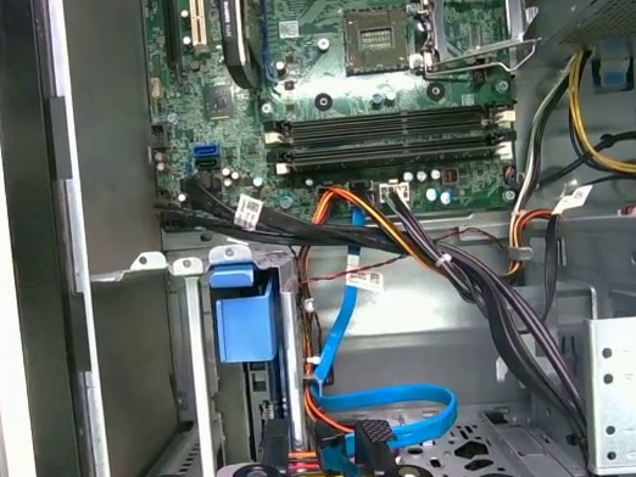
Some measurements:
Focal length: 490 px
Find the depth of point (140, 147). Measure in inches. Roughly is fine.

Around 12 inches

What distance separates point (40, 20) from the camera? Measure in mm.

Around 182 millimeters

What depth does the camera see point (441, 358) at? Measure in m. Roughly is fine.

Around 0.35 meters

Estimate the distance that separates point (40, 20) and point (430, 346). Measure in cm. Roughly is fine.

Around 30 centimeters

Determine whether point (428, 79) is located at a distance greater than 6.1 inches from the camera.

Yes

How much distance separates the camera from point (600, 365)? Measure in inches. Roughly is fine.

Around 7 inches

